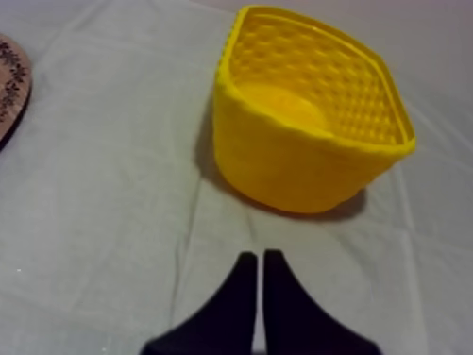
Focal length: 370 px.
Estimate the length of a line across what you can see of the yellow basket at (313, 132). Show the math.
Physical size: about 15.3 cm
Edge pixels: (215, 84), (406, 154)
Size in pixels = sqrt((406 - 215)^2 + (154 - 84)^2) = 203 px
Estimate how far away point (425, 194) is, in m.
0.427
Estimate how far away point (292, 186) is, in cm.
29.1
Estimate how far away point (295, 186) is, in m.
0.291
